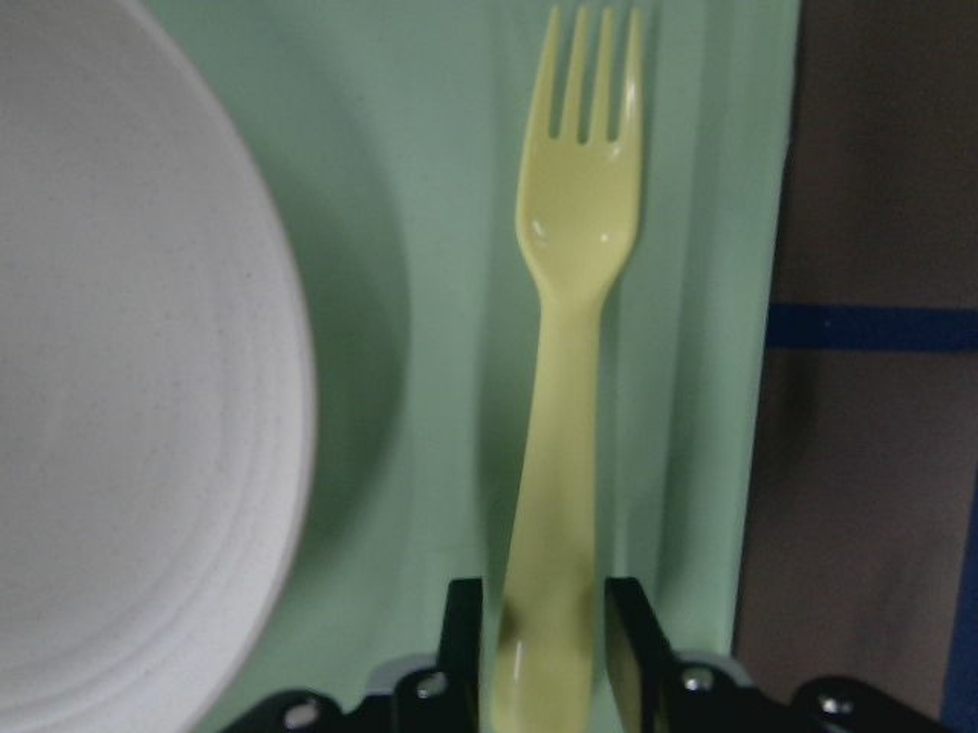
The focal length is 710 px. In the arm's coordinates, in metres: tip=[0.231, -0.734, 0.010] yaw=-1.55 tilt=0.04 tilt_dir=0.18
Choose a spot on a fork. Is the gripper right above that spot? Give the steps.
Fork: pixel (582, 171)
Spot straight below the gripper: (545, 624)
Error right in the picture ~ 0.010 m
Error up in the picture ~ 0.100 m
Picture right, in the arm's axes = (cos(yaw), sin(yaw)) = (cos(-1.55), sin(-1.55)) = (0.021, -1.000)
Picture up, in the arm's axes = (-sin(yaw), cos(yaw)) = (1.000, 0.021)
Move = error right * picture right + error up * picture up = 0.010 * (0.021, -1.000) + 0.100 * (1.000, 0.021) = (0.100, -0.008) m
Goal = tip + move = (0.231, -0.734) + (0.100, -0.008) = (0.331, -0.742) m
Length of the move = sqrt(0.100**2 + (-0.008)**2) = 0.100 m
Lined up (within 0.02 m)? 0.100 >= 0.02, so no
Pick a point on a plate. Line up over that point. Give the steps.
Plate: pixel (158, 426)
Spot straight below the gripper: (545, 624)
Error right in the picture ~ -0.086 m
Error up in the picture ~ 0.047 m
Picture right, in the arm's axes = (cos(yaw), sin(yaw)) = (cos(-1.55), sin(-1.55)) = (0.021, -1.000)
Picture up, in the arm's axes = (-sin(yaw), cos(yaw)) = (1.000, 0.021)
Move = error right * picture right + error up * picture up = -0.086 * (0.021, -1.000) + 0.047 * (1.000, 0.021) = (0.045, 0.087) m
Goal = tip + move = (0.231, -0.734) + (0.045, 0.087) = (0.276, -0.647) m
Length of the move = sqrt(0.045**2 + 0.087**2) = 0.098 m
Lined up before the move (within 0.02 m)? 0.098 >= 0.02, so no
